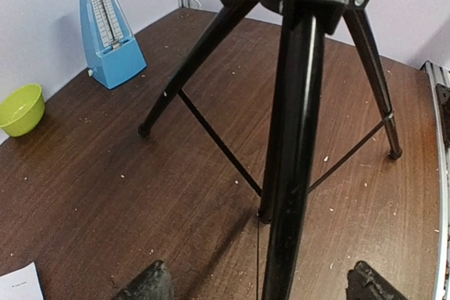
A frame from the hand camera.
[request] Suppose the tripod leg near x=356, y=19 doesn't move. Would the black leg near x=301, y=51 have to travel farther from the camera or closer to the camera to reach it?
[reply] farther
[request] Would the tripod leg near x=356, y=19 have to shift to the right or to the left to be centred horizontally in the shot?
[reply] left
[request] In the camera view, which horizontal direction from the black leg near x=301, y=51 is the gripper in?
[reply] left
